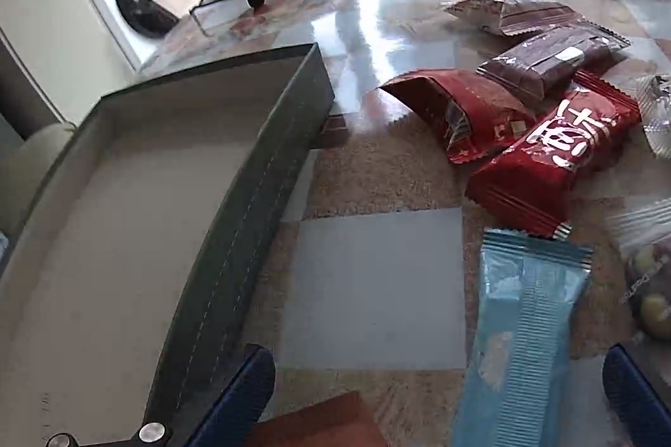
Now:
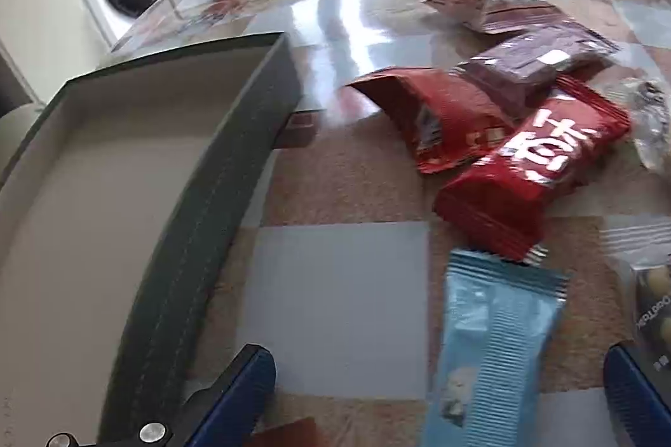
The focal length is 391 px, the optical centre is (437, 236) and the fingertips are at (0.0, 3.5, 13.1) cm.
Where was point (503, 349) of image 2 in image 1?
[534, 316]
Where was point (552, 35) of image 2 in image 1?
[566, 33]
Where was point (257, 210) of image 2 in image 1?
[298, 205]
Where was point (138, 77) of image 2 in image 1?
[172, 91]
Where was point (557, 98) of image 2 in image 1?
[575, 91]
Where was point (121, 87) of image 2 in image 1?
[155, 102]
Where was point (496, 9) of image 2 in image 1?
[512, 12]
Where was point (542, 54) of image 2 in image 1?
[558, 51]
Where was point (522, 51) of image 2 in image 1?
[539, 50]
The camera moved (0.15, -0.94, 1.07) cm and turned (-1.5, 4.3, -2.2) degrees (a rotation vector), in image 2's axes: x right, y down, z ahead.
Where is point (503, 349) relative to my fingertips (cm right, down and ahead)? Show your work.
Match in image 1: (534, 316)
Lens distortion: small
Corrected for the turn = (534, 316) rotated by (1.5, -4.3, 2.2) degrees = (500, 307)
Parallax in y = 307 − 349 = -42 px
Pixels from centre = 307 − 236 = 71 px
Depth = (focal length × move down − pixels from centre × move ahead) ÷ parallax = (391 × (-0.94) − 71 × 1.07) ÷ (-42) = (-367.54 − 75.97) ÷ (-42) = -443.51 ÷ (-42) = 10.6 cm
Right of the camera ≈ 1.9 cm
Down from the camera ≈ 3.2 cm
From the fingertips = (right, down, depth) − fingertips = (1.9, 3.2, 10.6) − (0.0, 3.5, 13.1) = (1.9, -0.3, -2.5) cm
Is that point where the fingertips would close? yes
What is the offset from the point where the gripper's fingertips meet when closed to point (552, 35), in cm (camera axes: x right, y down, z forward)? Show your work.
Match in image 1: (566, 33)
Lens distortion: too large to triangulate
Estimated depth ≈ 17.6 cm
Right of the camera ≈ 5.9 cm
Down from the camera ≈ -10.4 cm
From the fingertips = (right, down, depth) − fingertips = (5.9, -10.4, 17.6) − (0.0, 3.5, 13.1) = (5.9, -13.9, 4.5) cm
Is that point where the fingertips would close? no
